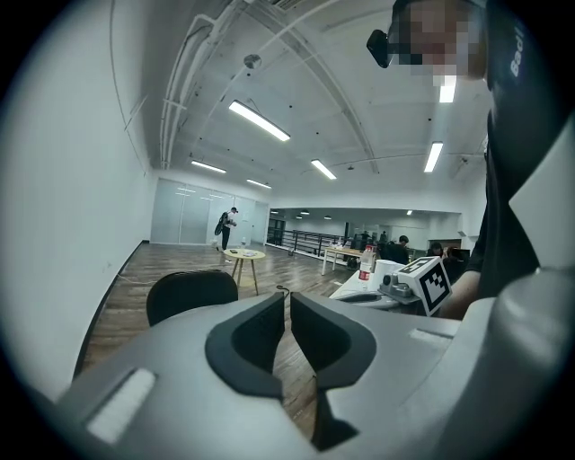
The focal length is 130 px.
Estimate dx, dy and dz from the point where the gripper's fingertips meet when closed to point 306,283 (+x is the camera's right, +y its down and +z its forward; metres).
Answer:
(0.441, 1.145, 2.631)

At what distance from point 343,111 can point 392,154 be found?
1947 millimetres

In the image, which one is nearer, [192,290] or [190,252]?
[192,290]

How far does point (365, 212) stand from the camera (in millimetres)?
4423

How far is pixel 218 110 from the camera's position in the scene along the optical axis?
232.5 cm

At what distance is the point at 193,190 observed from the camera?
4.360m

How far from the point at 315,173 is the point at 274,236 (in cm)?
318.7

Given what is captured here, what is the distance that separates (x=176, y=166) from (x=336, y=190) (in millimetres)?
5786

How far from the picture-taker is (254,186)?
20.021 ft

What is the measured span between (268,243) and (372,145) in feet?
17.315

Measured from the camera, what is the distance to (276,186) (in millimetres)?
6345

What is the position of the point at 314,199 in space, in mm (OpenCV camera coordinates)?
(1107, -1072, 5180)

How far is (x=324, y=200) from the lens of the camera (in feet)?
16.145

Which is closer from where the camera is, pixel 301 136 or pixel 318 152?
pixel 301 136

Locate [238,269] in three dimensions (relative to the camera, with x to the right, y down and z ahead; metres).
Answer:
(-1.098, 0.999, 2.992)

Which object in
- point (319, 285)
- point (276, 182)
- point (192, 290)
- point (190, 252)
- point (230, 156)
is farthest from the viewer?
point (276, 182)

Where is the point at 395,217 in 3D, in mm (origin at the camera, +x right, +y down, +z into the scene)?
(3719, -317, 3848)

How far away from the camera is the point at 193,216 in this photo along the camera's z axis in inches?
175.69

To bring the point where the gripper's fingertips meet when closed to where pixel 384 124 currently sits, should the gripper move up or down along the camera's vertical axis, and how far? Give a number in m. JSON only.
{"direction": "up", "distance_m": 2.105}

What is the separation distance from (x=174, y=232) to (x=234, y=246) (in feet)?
7.732

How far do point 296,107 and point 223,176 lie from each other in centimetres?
400.7

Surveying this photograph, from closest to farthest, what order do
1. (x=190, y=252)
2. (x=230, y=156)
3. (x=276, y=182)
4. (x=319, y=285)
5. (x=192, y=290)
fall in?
(x=192, y=290) < (x=319, y=285) < (x=190, y=252) < (x=230, y=156) < (x=276, y=182)

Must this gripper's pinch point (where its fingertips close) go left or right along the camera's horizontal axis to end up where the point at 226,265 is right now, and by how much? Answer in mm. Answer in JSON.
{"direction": "left", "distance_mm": 1460}

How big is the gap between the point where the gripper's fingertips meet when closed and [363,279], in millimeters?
1047

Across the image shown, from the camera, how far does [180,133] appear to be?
290.2 cm

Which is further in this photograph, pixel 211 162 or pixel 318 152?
pixel 211 162

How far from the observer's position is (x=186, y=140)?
10.922ft
